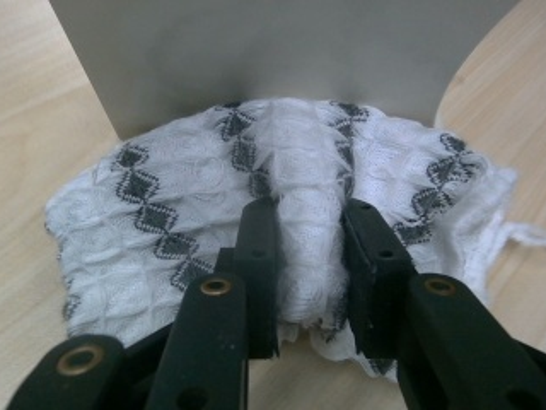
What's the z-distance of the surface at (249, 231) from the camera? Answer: 8.5 cm
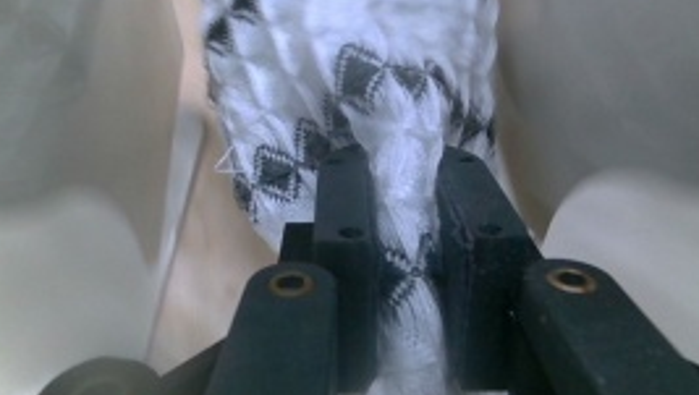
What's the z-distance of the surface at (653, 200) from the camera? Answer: 17.8 cm
